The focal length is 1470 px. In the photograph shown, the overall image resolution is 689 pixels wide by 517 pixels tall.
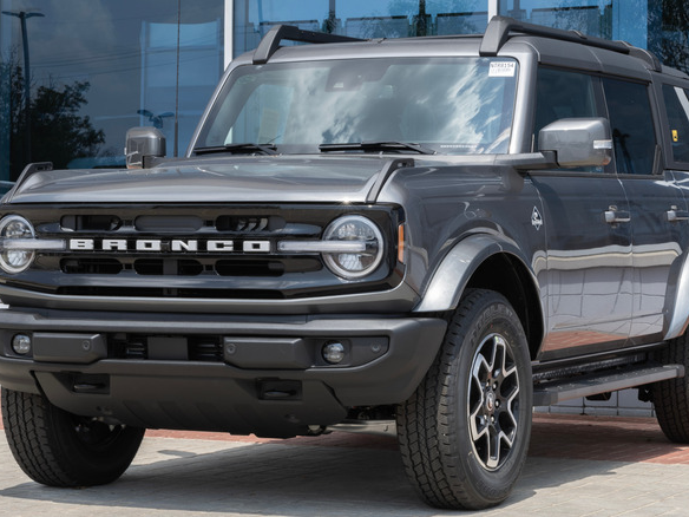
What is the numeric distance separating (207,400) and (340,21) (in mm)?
6074

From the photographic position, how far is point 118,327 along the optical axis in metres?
5.67

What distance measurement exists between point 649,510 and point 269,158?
219 centimetres

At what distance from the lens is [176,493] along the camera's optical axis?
6.42 metres

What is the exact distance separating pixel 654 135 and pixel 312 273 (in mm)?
3390

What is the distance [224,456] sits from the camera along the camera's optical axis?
7891mm

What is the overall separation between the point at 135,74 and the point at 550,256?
5.97 metres

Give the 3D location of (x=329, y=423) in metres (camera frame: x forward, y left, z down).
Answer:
(5.70, 0.06, 0.64)

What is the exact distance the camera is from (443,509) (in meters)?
5.94

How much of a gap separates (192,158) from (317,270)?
1.69 metres

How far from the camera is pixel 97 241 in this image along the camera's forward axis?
230 inches

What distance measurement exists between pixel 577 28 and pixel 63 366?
5876 millimetres

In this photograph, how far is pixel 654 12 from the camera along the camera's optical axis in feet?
34.0

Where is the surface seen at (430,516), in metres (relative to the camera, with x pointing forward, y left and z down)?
(5.81, -0.34, 1.02)

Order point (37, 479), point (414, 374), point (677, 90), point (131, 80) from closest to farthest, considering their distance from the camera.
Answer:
point (414, 374) → point (37, 479) → point (677, 90) → point (131, 80)

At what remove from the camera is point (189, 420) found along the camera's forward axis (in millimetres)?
5878

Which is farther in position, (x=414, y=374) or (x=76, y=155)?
(x=76, y=155)

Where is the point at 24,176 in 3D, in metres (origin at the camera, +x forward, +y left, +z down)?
(6.38, 1.38, -0.35)

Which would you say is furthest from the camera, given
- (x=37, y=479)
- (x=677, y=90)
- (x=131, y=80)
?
(x=131, y=80)

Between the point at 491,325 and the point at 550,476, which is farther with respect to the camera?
the point at 550,476

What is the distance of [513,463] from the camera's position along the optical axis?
20.2ft

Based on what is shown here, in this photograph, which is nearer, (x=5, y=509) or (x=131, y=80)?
(x=5, y=509)

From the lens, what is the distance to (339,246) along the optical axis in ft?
17.8
